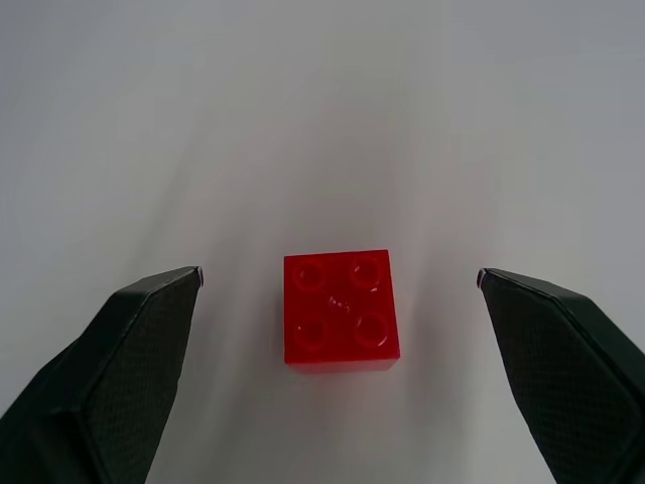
Prompt: Determine whether the red cube located at 341,311 is located at a distance greater than 2 inches from the camera. (Y/N)
Response: Y

Prompt: What depth does the camera see pixel 569,403 at, in inches? Digits only.
Response: 2.6

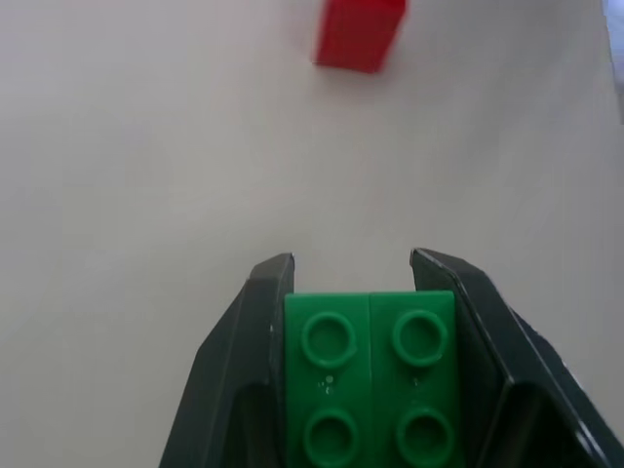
Prompt: Determine whether the green cube located at 370,376 is located at a distance greater than 2 inches from the camera. (Y/N)
Response: Y

Prompt: What depth does the camera see pixel 327,435 at, in inches? Digits only.
Response: 2.5

